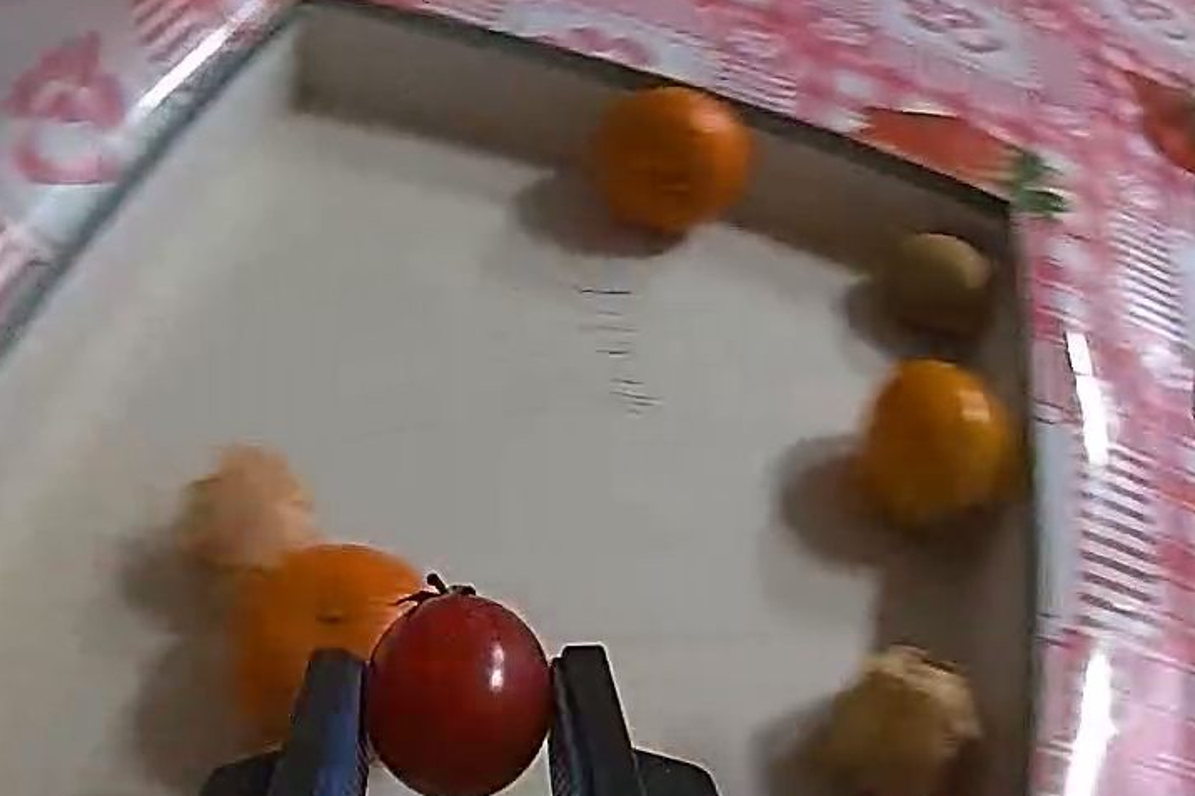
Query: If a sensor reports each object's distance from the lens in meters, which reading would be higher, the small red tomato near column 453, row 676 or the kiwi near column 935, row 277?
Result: the kiwi
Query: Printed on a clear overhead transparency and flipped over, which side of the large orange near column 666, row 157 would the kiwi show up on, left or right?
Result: left
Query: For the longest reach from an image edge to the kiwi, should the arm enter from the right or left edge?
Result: left
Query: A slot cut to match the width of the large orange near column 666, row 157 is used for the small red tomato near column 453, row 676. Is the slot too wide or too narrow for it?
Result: too wide
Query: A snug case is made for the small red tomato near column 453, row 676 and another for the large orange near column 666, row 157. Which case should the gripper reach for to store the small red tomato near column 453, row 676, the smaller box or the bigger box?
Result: the smaller box
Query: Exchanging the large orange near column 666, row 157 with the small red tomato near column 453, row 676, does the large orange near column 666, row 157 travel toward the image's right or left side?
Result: left
